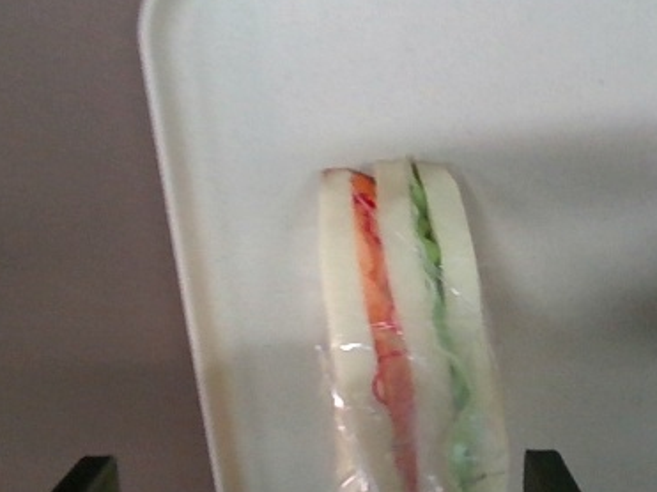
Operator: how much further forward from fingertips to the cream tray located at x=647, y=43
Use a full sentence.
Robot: The along-axis distance from the fingertips to the cream tray located at x=647, y=43 works out to 0.077 meters.
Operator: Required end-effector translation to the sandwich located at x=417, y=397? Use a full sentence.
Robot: In the end effector's own frame, reaching the sandwich located at x=417, y=397 takes a move of 0.025 meters right, 0.000 meters up and 0.018 meters forward.
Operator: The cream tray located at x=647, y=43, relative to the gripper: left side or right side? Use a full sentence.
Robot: Compared with the jaws, the cream tray located at x=647, y=43 is off to the right.
